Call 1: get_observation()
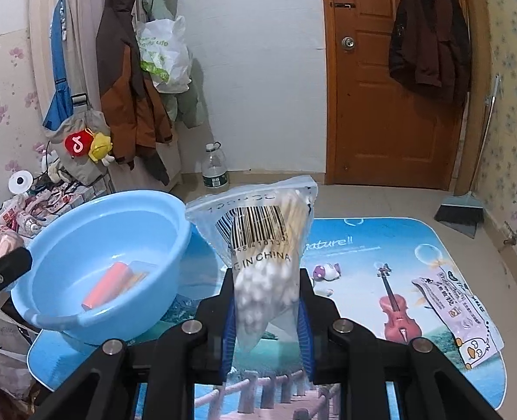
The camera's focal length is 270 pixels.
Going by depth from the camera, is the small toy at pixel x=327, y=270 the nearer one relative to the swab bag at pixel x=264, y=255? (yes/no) No
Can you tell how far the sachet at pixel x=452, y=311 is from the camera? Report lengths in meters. Approximately 0.235 meters
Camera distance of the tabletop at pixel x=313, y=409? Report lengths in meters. Approximately 0.186 meters
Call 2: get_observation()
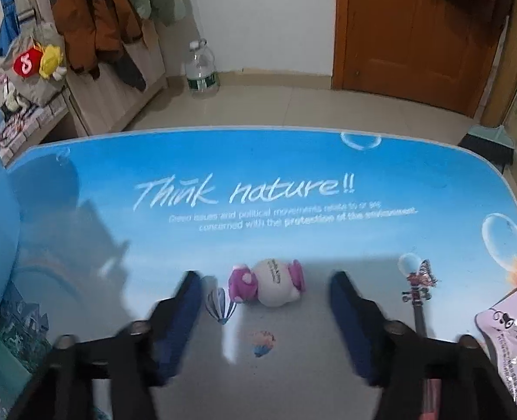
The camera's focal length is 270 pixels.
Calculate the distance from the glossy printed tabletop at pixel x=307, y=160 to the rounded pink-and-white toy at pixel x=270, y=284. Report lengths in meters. Approximately 0.105 meters
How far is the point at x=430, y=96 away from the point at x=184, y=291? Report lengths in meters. Approximately 1.599 meters
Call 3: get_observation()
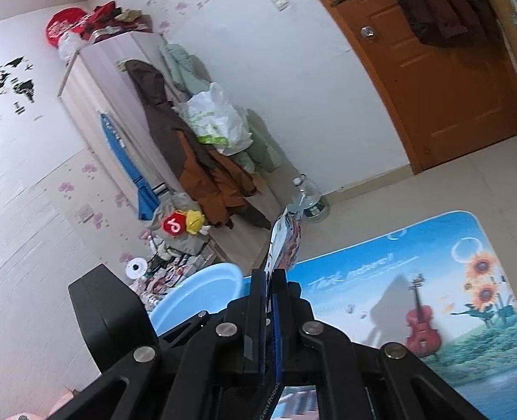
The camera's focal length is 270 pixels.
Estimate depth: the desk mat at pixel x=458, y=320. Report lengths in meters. Approximately 0.228 meters
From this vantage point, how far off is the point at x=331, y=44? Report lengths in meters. Approximately 1.245 meters
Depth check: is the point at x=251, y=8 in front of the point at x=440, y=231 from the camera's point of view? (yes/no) No
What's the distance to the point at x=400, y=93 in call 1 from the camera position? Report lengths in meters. Approximately 1.284 meters
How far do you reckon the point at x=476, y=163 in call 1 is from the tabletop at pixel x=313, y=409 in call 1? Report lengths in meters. Approximately 1.647 meters
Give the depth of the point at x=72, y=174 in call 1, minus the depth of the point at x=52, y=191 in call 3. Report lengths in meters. -0.190 meters
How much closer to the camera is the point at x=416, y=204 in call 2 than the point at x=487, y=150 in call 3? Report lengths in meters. 0.978 meters
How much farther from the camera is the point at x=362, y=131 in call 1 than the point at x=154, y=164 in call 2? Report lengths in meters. 1.272 meters
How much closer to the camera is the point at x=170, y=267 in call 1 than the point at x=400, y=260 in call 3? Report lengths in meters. 0.142 meters
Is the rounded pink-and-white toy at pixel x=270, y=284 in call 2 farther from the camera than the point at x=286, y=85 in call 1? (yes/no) No
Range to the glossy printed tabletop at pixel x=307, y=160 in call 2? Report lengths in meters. Approximately 0.187 meters
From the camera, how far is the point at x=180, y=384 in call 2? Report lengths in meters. Approximately 0.100 meters
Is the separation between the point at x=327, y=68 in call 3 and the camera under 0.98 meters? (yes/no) No
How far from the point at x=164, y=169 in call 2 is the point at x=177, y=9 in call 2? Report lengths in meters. Approximately 1.202 meters
